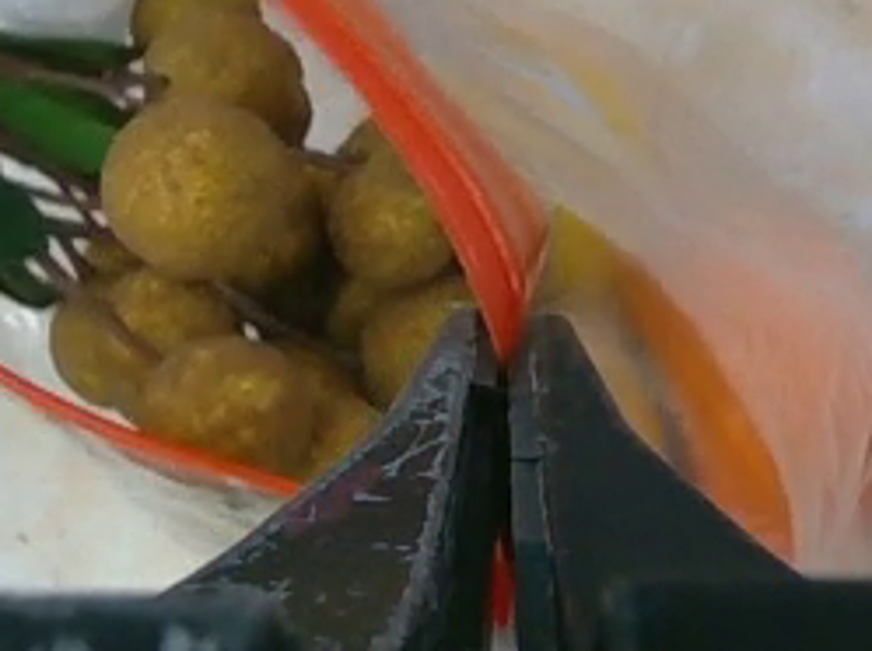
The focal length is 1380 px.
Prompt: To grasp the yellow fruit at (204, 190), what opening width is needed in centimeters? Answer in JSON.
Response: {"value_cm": 3.0}

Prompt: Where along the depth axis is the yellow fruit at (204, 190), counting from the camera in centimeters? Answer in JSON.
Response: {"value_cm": 18.6}

